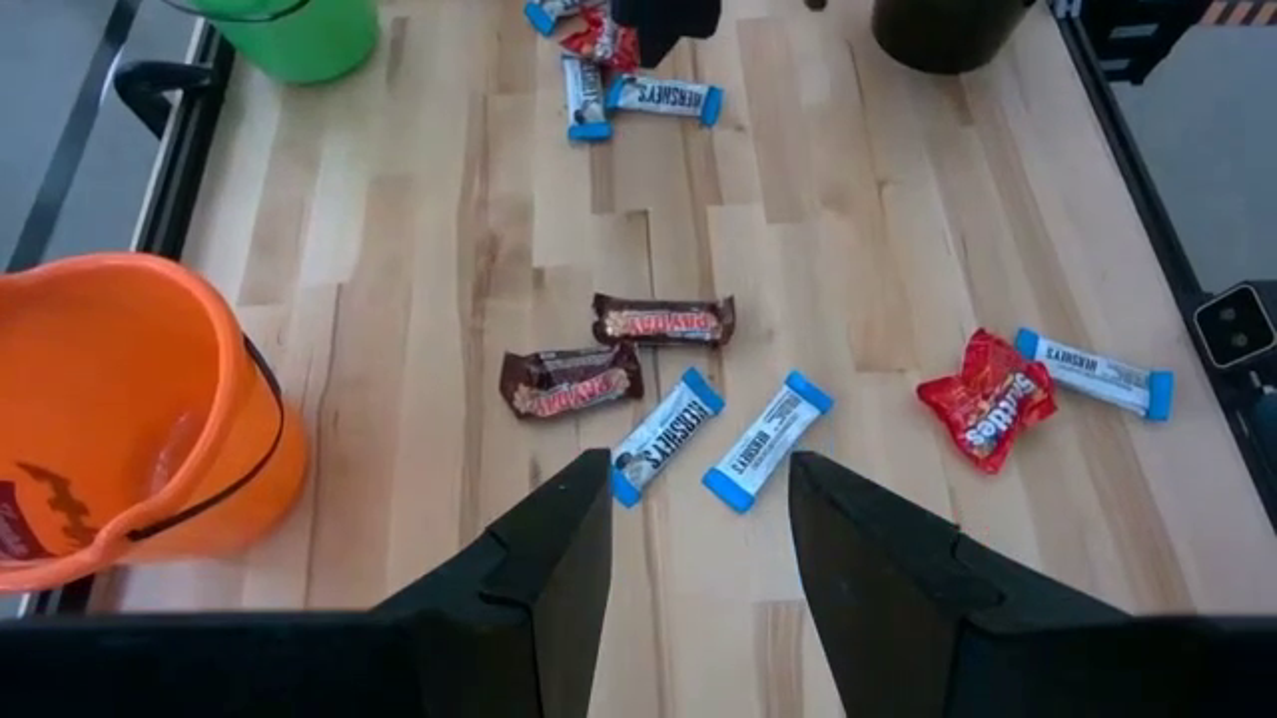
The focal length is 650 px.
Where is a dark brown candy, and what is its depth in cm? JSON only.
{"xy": [555, 381], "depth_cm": 41.9}
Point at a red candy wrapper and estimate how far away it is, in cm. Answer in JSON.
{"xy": [990, 401], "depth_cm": 40.0}
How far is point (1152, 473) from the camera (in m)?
0.399
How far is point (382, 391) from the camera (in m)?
0.440
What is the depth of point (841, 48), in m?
0.548
